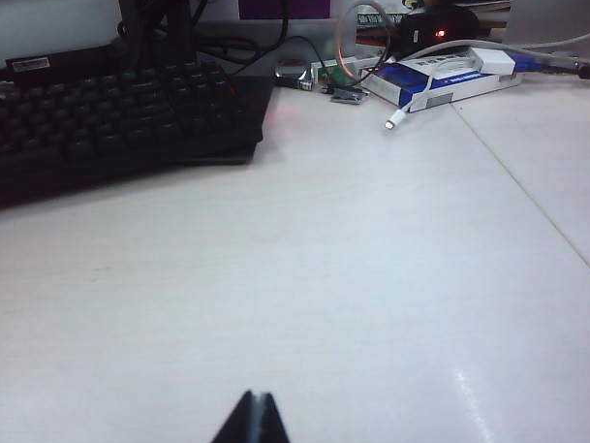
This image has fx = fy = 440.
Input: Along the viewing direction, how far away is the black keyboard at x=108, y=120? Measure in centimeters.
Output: 38.8
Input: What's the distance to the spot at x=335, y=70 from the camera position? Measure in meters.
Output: 0.548
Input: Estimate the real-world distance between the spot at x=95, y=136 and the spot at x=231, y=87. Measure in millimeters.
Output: 140
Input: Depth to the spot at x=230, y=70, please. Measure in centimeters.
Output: 56.5
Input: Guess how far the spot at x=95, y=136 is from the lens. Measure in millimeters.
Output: 372
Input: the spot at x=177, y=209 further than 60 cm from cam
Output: nope
